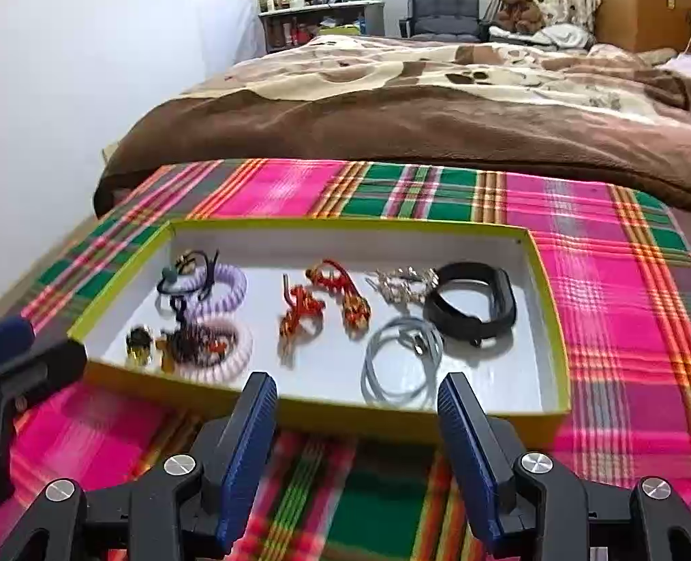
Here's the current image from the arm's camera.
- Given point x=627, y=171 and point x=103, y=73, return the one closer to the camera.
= point x=627, y=171
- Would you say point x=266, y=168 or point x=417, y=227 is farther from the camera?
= point x=266, y=168
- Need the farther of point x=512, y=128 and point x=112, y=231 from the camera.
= point x=512, y=128
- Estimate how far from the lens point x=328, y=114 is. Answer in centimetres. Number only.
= 78.7
